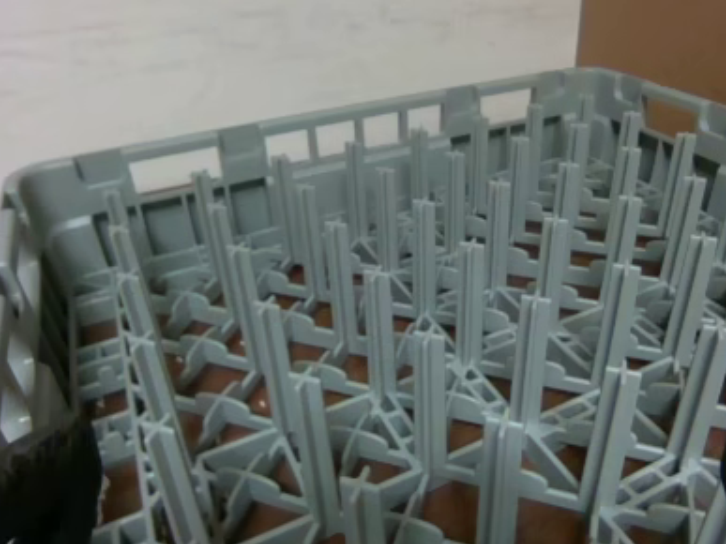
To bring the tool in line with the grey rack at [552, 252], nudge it right.
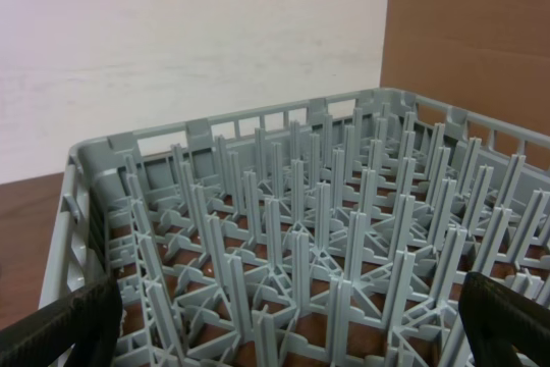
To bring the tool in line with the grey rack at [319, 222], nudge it right.
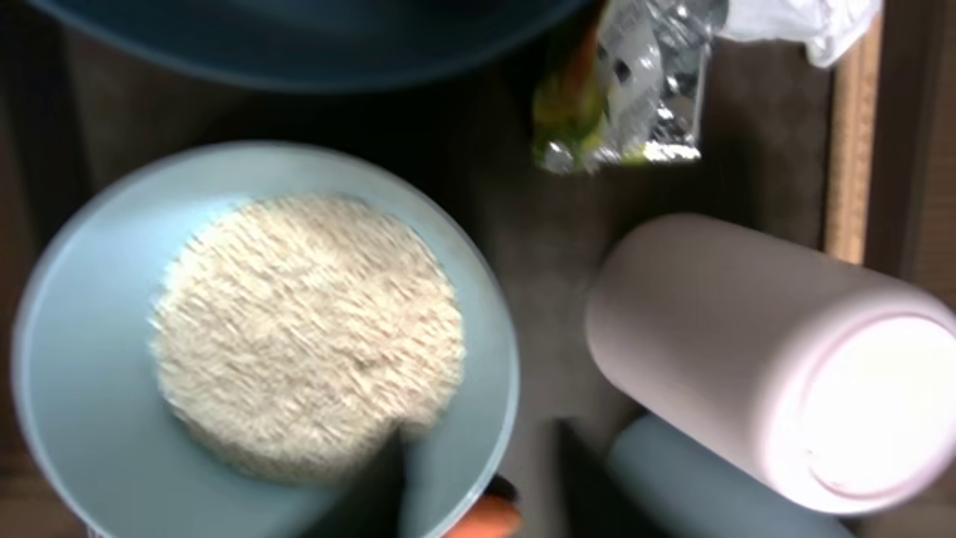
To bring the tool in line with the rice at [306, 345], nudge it left.
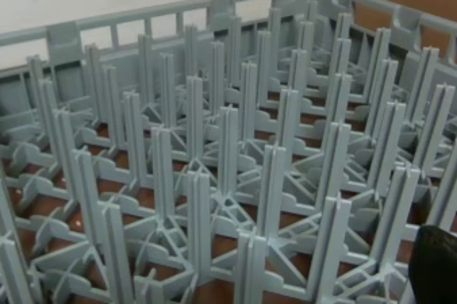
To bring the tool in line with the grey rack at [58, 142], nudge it left.
